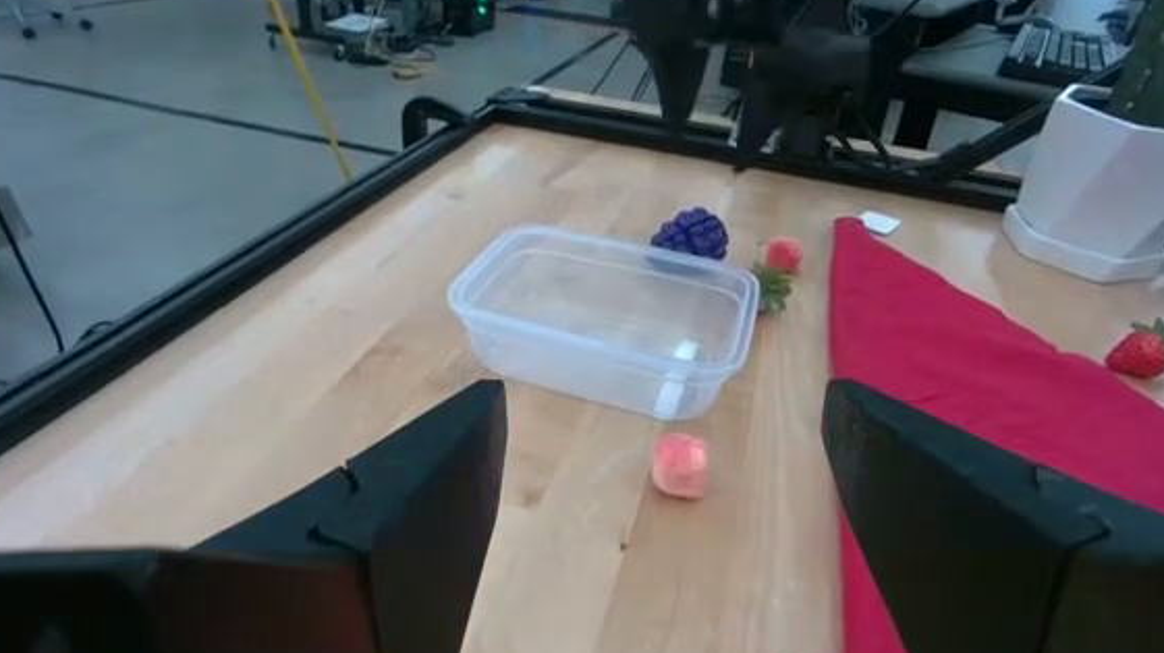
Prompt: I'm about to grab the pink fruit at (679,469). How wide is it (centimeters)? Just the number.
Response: 2.6

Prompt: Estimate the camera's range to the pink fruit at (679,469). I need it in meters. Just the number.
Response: 0.324

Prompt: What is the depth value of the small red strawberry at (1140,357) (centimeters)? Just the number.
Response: 45.8

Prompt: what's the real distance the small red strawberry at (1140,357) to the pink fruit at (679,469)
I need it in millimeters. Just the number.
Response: 361

